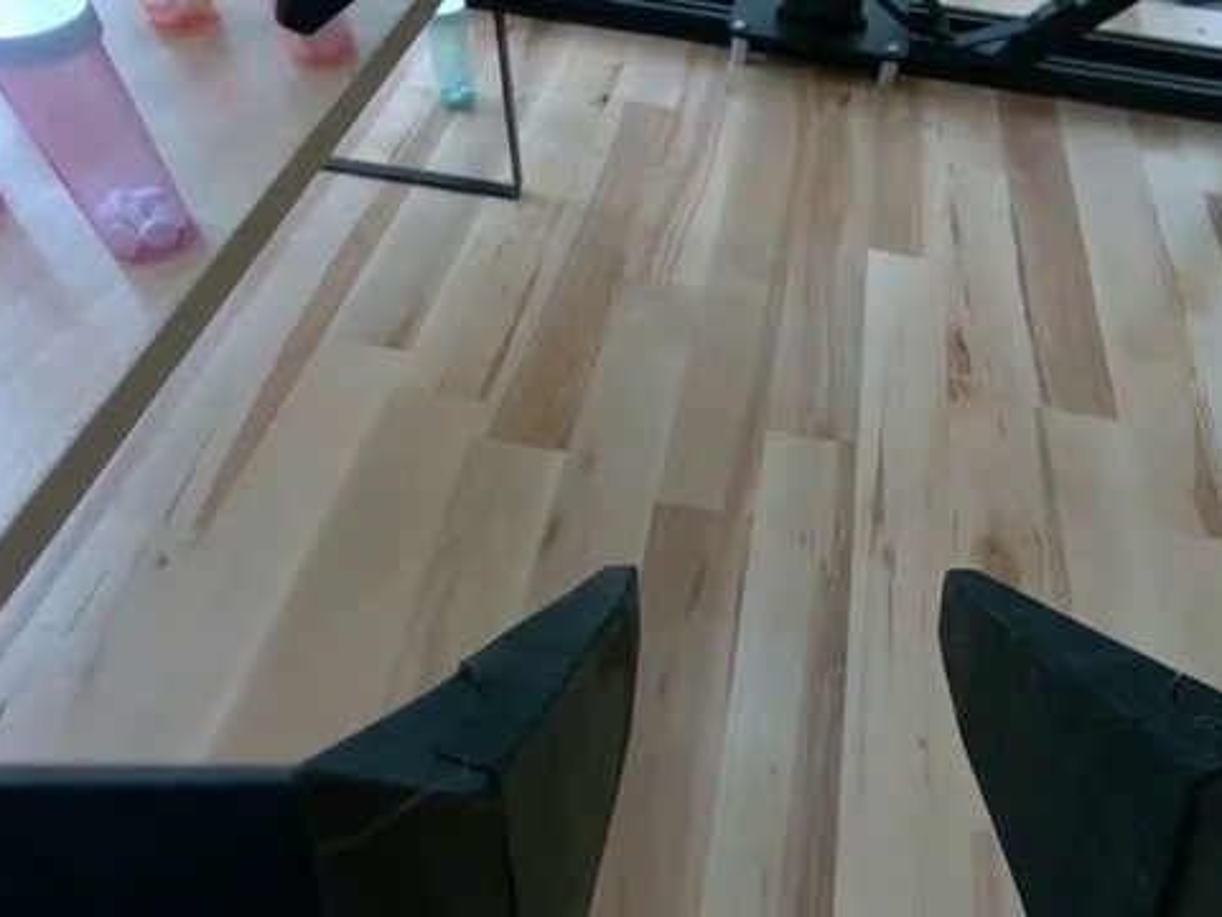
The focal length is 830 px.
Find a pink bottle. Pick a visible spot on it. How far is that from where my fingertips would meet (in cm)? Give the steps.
Where the fingertips would meet: pixel (808, 610), depth ≈ 11.0 cm
Pink bottle: pixel (59, 90), depth ≈ 18.7 cm
Ahead = object depth − fingertip depth = 18.7 − 11.0 = 7.7 cm
Right of the fingertips ≈ -16.4 cm
Down from the fingertips ≈ -10.5 cm
Distance = √(ahead² + right² + down²) = √(7.7² + (-16.4)² + (-10.5)²) = 20.9 cm
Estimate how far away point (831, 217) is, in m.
0.492
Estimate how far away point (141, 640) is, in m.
0.310
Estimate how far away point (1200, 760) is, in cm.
6.0
